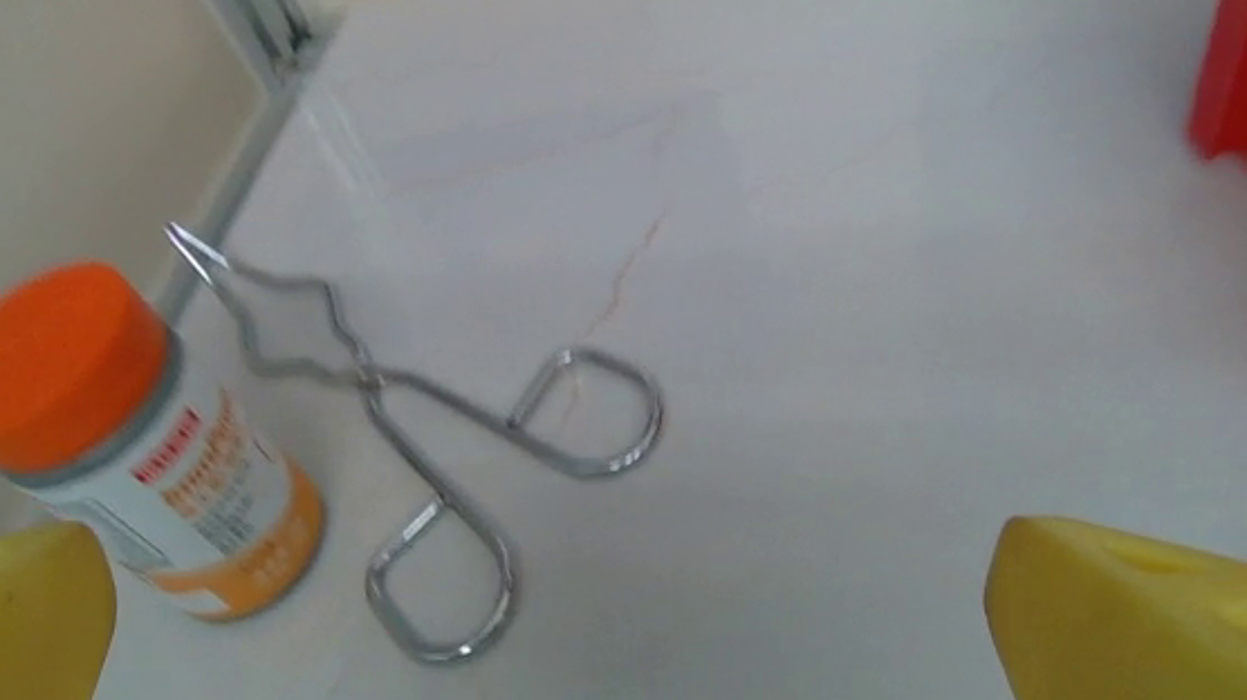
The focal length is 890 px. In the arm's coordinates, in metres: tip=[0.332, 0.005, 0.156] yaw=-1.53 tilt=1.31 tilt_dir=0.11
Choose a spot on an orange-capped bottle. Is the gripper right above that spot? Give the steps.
Orange-capped bottle: pixel (128, 445)
Going straight down, the gripper lands: below the picture
Error right in the picture ≈ -0.121 m
Error up in the picture ≈ 0.080 m
Picture right, in the arm's axes = (cos(yaw), sin(yaw)) = (cos(-1.53), sin(-1.53)) = (0.041, -0.999)
Picture up, in the arm's axes = (-sin(yaw), cos(yaw)) = (0.999, 0.041)
Move = error right * picture right + error up * picture up = -0.121 * (0.041, -0.999) + 0.080 * (0.999, 0.041) = (0.075, 0.124) m
Goal = tip + move = (0.332, 0.005) + (0.075, 0.124) = (0.407, 0.129) m
Distance to move = sqrt(0.075^2 + 0.124^2) = 0.145 m
Lined up (within 0.02 m)? 0.145 >= 0.02, so no
